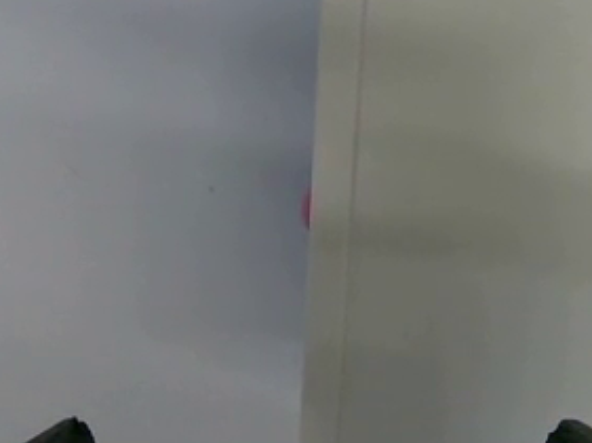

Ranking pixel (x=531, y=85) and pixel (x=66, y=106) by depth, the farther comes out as pixel (x=66, y=106).
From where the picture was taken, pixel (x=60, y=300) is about 40 cm away.
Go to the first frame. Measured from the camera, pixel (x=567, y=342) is 20 cm away.
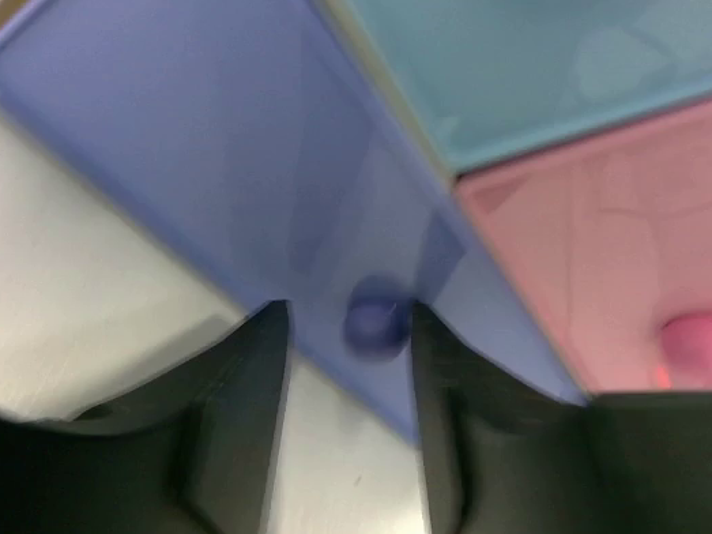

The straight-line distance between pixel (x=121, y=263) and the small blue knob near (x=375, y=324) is 7 cm.
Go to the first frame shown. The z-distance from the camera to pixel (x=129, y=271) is 39 cm.
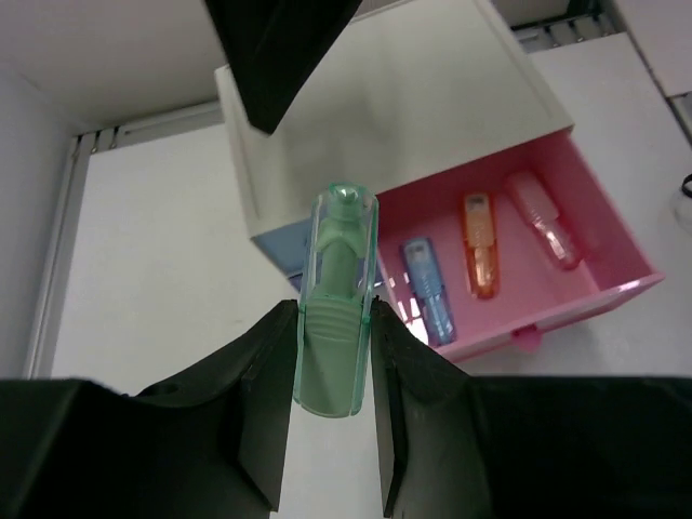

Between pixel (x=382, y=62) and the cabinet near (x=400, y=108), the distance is 5 cm.
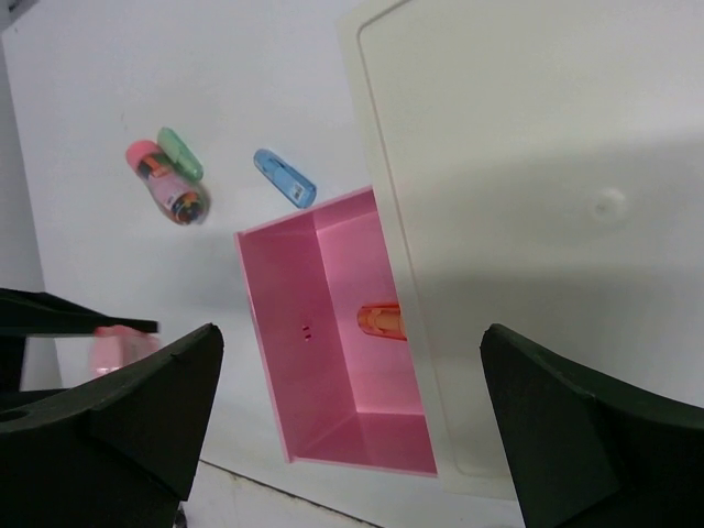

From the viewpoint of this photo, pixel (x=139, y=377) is 9 cm away.
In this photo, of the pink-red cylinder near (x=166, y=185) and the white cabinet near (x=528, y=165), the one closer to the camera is the white cabinet.
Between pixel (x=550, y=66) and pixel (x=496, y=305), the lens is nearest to pixel (x=550, y=66).
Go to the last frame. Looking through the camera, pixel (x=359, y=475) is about 44 cm away.
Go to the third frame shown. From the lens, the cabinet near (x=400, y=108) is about 31 cm away.
